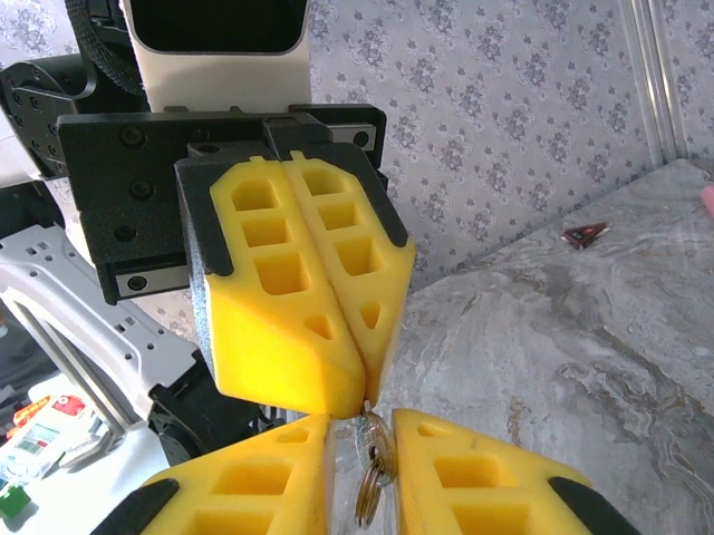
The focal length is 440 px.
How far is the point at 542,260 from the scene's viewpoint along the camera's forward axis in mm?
600

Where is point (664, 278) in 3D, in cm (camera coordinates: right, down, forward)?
(32.2, 1.2, 45.5)

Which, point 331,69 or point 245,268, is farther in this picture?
point 331,69

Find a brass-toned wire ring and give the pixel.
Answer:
(370, 490)

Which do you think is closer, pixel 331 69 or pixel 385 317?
pixel 385 317

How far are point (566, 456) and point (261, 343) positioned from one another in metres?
0.329

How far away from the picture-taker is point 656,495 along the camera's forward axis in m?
0.274

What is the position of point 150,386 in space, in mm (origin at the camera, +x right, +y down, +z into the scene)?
(-167, 95, 346)

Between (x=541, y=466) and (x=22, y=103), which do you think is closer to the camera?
(x=541, y=466)

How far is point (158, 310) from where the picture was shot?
2.091ft

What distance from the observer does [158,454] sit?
0.572 m

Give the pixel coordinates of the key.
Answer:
(368, 428)

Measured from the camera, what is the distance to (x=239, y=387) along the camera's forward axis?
0.084 m

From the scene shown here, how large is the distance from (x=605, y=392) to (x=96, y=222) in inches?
15.21

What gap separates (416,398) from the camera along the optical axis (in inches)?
18.07

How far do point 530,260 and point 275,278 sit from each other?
59.3 centimetres

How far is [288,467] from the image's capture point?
7.0cm

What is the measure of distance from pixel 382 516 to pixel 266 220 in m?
0.336

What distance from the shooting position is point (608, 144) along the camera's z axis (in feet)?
2.341
